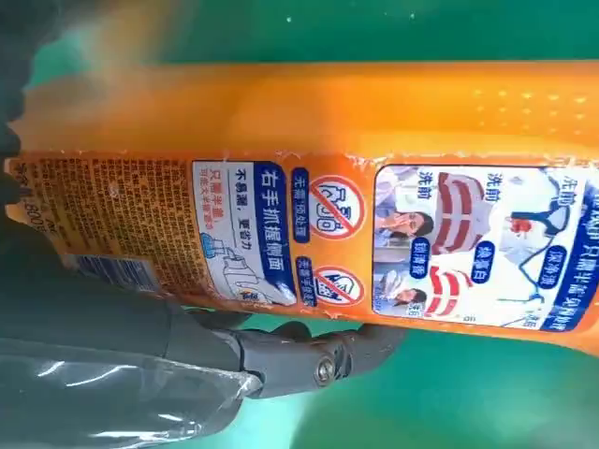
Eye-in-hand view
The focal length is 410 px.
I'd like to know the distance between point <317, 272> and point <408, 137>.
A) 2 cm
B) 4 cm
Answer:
B
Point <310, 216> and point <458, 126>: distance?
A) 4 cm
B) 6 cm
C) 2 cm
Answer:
A
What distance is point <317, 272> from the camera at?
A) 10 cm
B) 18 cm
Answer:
A
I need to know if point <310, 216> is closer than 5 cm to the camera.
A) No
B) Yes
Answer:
A
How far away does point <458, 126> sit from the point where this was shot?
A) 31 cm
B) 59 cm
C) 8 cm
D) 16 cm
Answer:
C
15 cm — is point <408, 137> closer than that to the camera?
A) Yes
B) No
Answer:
A
